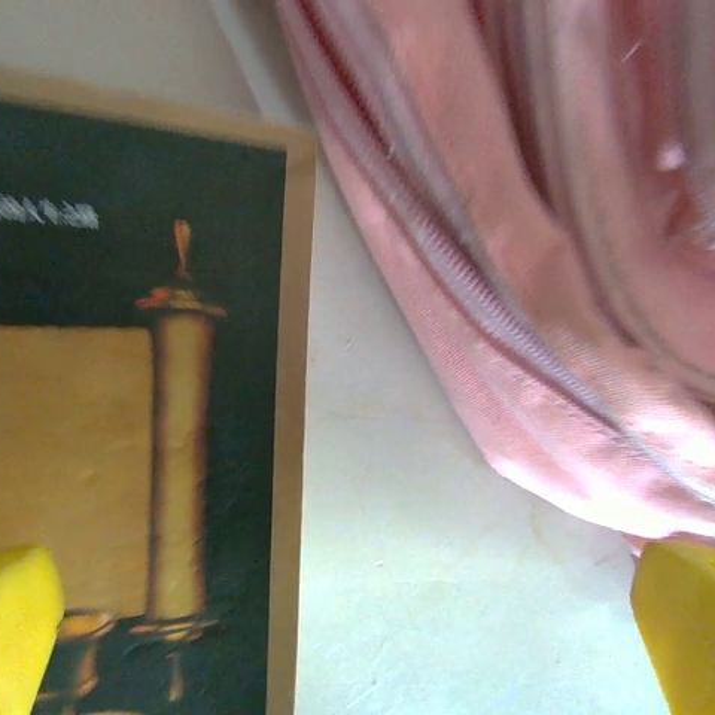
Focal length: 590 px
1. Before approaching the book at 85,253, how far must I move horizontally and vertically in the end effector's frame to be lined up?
48 mm to the left, then 42 mm up
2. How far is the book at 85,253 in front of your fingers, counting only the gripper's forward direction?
Around 36 mm
